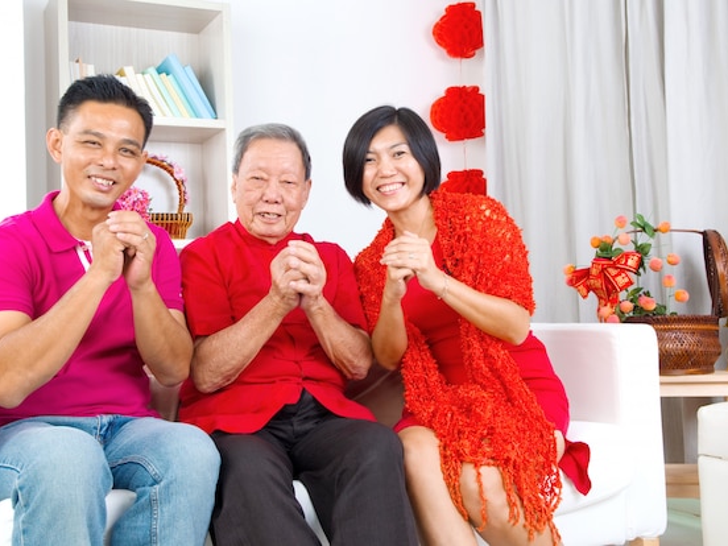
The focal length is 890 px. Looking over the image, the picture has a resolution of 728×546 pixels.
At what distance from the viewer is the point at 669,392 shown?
271 cm

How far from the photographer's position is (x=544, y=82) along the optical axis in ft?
12.5

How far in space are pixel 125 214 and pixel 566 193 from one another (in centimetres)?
250

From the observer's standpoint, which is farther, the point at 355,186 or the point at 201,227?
the point at 201,227

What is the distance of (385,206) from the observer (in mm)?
1984

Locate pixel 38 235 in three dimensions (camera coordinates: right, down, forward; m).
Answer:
(-0.60, -0.07, 1.63)

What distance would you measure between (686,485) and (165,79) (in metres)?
2.41

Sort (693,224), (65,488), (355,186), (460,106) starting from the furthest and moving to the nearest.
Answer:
1. (460,106)
2. (693,224)
3. (355,186)
4. (65,488)

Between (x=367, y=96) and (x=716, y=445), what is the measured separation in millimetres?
2654

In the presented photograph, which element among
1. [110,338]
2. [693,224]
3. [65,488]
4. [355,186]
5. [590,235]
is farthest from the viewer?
[590,235]

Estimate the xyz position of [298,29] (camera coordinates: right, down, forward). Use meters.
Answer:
(-0.30, -1.11, 4.07)

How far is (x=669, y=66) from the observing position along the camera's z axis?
120 inches

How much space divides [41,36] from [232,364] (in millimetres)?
2447

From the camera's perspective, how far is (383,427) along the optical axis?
1645 millimetres

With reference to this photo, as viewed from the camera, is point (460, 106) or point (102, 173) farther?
point (460, 106)

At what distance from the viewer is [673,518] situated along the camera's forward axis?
2944mm

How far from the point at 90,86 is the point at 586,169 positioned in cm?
226

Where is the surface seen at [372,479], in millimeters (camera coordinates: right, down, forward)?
(15, 352, 1524)

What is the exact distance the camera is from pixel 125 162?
5.57ft

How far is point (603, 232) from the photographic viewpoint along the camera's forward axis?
3.46 meters

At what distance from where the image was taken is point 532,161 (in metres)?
3.83

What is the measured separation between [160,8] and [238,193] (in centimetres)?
190

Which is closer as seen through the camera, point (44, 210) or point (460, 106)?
point (44, 210)
